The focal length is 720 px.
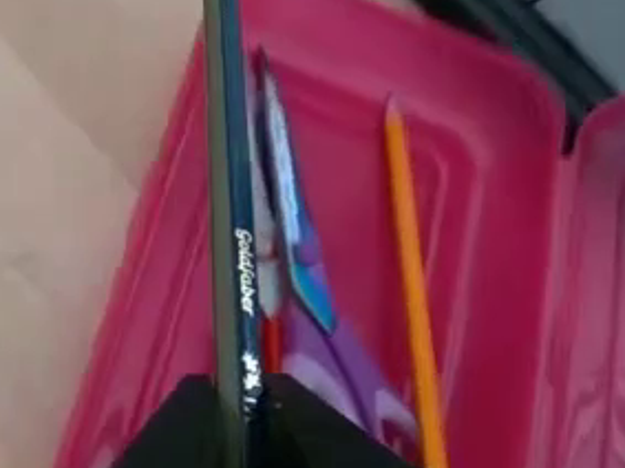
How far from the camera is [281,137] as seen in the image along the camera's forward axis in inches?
10.70

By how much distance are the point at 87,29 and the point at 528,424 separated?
212 millimetres

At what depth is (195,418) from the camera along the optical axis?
0.09 metres

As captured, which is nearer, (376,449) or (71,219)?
(376,449)

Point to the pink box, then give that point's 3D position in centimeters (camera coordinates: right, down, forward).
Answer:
[491, 299], at (6.3, 2.4, 27.7)

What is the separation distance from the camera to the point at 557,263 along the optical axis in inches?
10.94

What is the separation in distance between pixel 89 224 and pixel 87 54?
69 millimetres

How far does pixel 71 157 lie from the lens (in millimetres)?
249

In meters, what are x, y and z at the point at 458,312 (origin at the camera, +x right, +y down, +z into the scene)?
(0.052, 0.029, 0.279)

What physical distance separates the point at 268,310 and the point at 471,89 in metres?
0.12

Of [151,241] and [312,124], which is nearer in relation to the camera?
[151,241]

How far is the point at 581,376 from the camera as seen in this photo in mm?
289

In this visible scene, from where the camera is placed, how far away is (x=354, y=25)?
28.0 cm

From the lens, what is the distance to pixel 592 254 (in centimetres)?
29.5

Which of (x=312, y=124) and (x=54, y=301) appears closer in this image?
(x=54, y=301)

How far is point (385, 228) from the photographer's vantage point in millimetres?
290

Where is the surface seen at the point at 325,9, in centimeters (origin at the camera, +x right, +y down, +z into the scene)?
(0.3, -8.2, 27.4)

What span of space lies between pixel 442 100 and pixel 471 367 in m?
0.11

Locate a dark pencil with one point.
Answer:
(224, 166)
